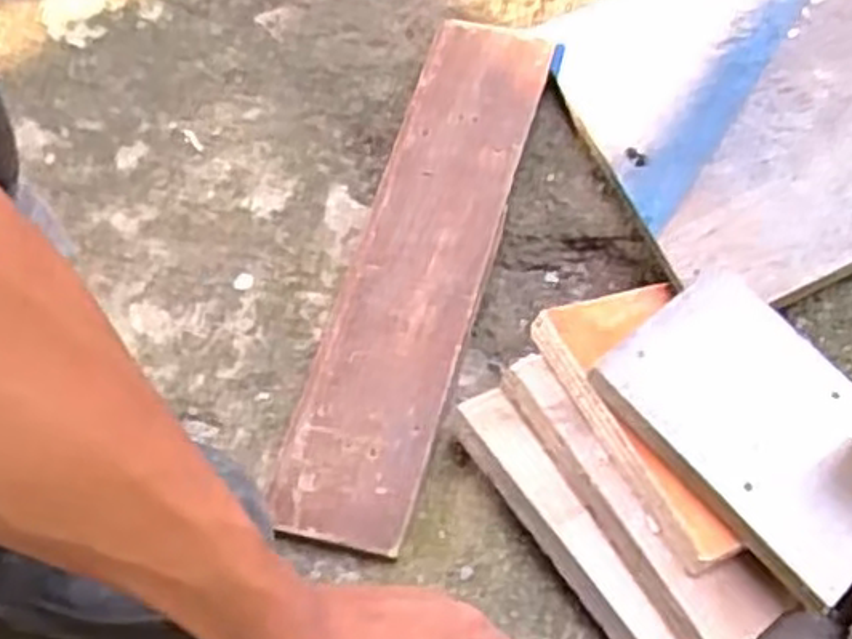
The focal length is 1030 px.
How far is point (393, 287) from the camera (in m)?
0.613
